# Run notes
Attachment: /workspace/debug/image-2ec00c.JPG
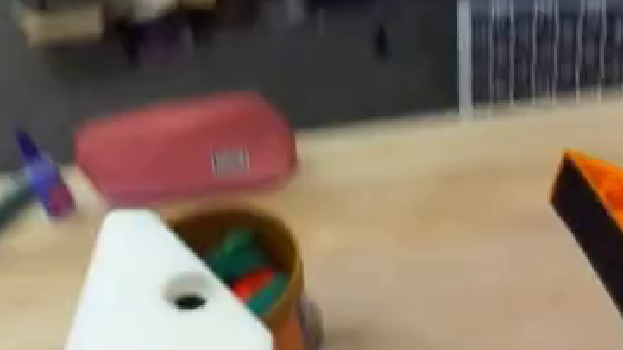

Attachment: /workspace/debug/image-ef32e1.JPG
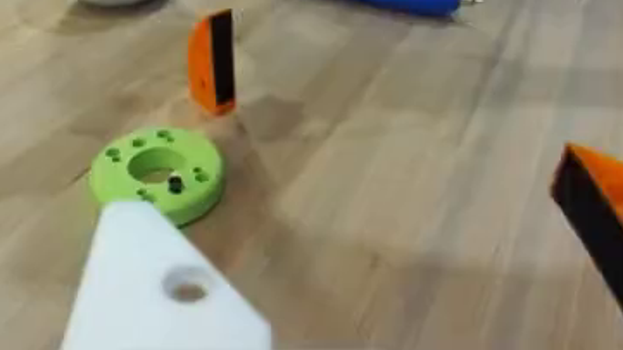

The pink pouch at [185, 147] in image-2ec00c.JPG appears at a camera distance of 25.1 in.
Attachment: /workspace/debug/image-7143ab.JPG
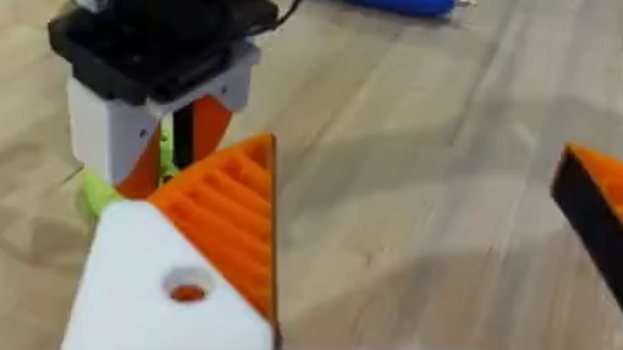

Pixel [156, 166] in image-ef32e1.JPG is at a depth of 17.0 in.
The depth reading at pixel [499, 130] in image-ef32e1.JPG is 19.6 in.
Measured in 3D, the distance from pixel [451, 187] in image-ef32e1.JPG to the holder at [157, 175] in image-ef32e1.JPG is 8.0 in.
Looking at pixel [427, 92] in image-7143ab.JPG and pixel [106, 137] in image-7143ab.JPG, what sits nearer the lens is pixel [106, 137] in image-7143ab.JPG.
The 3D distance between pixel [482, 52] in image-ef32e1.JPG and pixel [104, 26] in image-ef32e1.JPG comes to 14.5 in.
